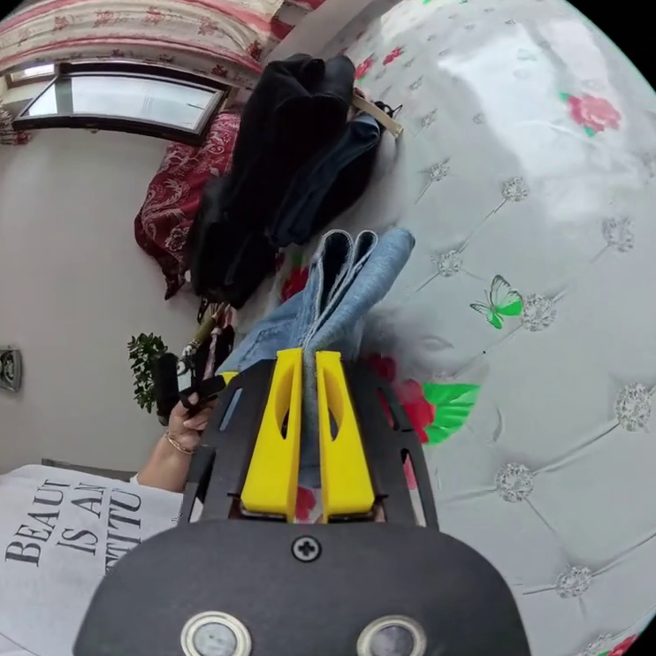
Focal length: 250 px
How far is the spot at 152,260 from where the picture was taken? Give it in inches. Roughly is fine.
It's 56 inches away.
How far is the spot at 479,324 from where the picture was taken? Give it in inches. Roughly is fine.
It's 9 inches away.
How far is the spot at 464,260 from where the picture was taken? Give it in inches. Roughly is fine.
It's 10 inches away.
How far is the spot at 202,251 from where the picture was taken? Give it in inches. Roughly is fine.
It's 26 inches away.
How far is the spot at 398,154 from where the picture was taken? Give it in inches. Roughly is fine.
It's 14 inches away.
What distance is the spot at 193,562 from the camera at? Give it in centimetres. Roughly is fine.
Somewhere near 3 centimetres.
